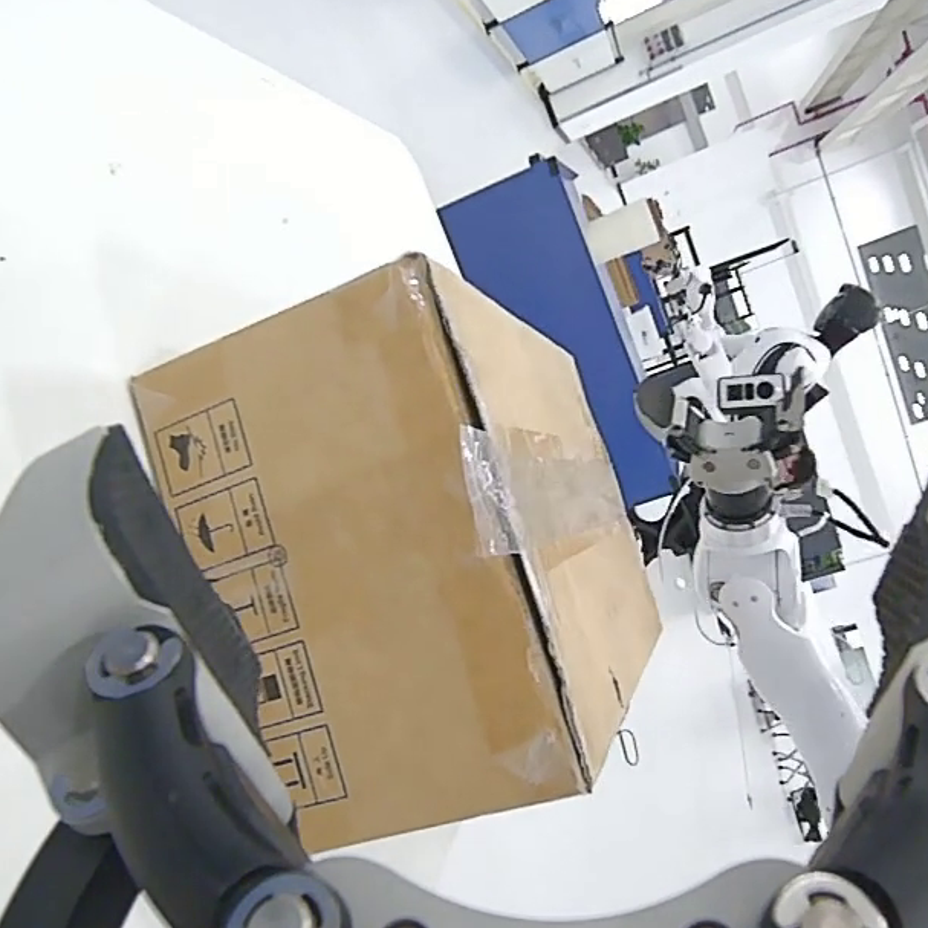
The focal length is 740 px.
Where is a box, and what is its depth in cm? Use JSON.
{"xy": [382, 468], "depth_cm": 31.7}
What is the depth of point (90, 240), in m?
0.357
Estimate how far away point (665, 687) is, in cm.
406.9
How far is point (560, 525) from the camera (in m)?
0.381
